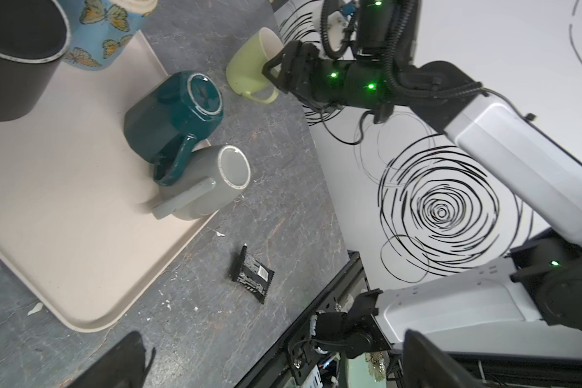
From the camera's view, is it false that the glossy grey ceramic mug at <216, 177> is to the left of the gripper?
No

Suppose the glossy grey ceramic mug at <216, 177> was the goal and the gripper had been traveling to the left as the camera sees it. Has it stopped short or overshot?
Stopped short

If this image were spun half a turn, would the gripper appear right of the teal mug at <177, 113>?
No

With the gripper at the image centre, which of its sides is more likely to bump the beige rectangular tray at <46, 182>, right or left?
Left

